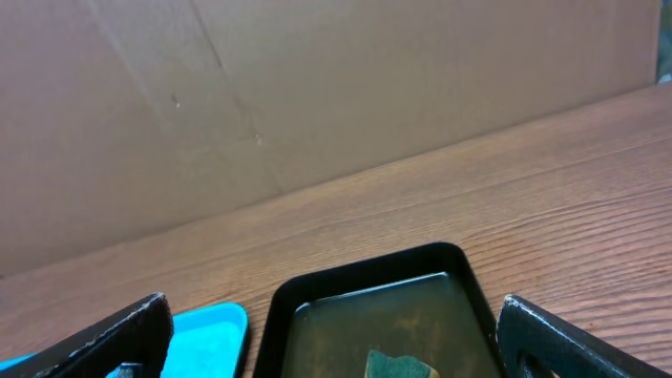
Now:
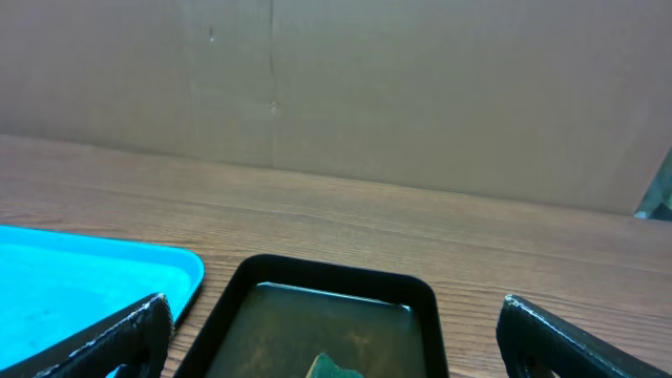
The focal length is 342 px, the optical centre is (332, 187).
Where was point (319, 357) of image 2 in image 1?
[370, 355]
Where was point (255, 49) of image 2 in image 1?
[218, 96]
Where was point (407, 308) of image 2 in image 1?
[444, 273]
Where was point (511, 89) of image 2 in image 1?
[469, 20]
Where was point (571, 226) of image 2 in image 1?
[590, 123]
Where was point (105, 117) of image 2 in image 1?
[122, 213]
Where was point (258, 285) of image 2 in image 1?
[299, 308]
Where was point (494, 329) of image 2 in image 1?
[539, 260]
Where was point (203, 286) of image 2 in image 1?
[251, 329]
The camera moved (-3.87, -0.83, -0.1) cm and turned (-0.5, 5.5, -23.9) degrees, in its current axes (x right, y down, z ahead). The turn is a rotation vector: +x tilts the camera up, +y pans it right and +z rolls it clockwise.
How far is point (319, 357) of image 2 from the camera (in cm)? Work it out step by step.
In image 1: (370, 355)
Lens distortion: small
Without the rotation = (370, 355) rotated by (0.5, -5.5, 23.9) degrees = (267, 346)
Shift in x = 267 − 319 = -52 px
Pixels from centre = 267 − 332 = -65 px
Depth = (focal length × move right − pixels from centre × move ahead) / shift = (342 × (-3.87) − (-65) × (-0.1)) / (-52) = (-1323.54 − 6.5) / (-52) = -1330.04 / (-52) = 25.6 cm
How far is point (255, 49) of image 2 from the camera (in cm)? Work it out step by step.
In image 1: (218, 96)
Lens distortion: small
Without the rotation = (218, 96) rotated by (0.5, -5.5, 23.9) degrees = (231, 43)
Shift in x = 231 − 255 = -24 px
Pixels from centre = 231 − 332 = -101 px
Depth = (focal length × move right − pixels from centre × move ahead) / shift = (342 × (-3.87) − (-101) × (-0.1)) / (-24) = (-1323.54 − 10.1) / (-24) = -1333.64 / (-24) = 55.6 cm
